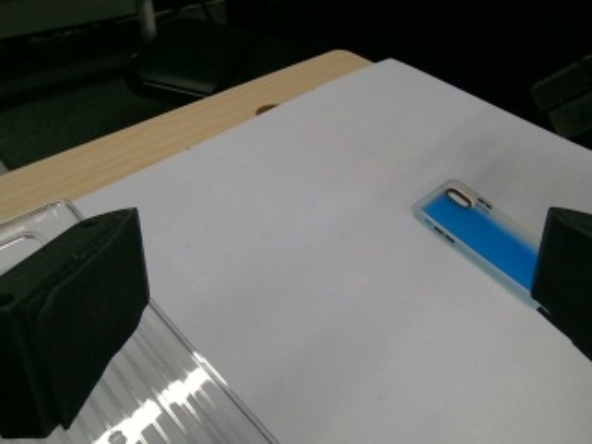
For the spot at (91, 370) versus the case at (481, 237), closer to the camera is the spot at (91, 370).
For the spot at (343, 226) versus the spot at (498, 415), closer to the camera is the spot at (498, 415).
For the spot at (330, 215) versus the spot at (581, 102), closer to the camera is the spot at (581, 102).
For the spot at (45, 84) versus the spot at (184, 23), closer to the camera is the spot at (184, 23).
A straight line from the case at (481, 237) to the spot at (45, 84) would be 1.804 m long.
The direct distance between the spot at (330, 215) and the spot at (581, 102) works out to 0.217 m.
